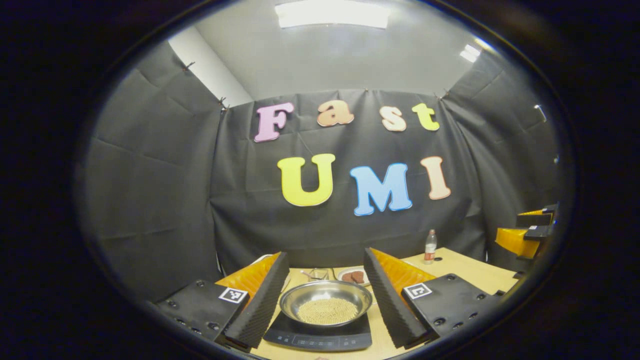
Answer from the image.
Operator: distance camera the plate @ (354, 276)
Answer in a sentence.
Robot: I'd estimate 26.1 in.
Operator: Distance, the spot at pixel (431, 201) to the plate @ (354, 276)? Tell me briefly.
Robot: Somewhere around 28.1 in.
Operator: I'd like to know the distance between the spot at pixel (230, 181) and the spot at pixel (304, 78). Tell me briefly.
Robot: approx 95.3 in
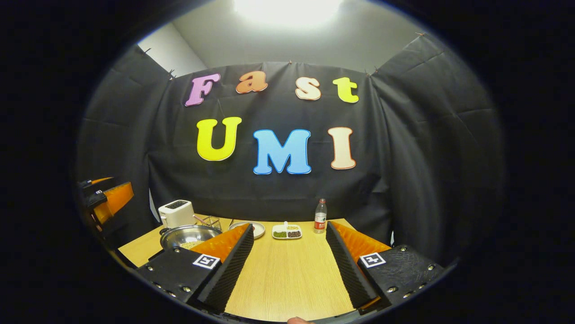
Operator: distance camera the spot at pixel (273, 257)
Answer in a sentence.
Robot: I'd estimate 19.5 in.
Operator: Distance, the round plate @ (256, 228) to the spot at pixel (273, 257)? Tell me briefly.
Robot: Somewhere around 11.0 in.
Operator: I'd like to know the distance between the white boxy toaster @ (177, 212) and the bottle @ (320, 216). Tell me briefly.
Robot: approx 29.4 in
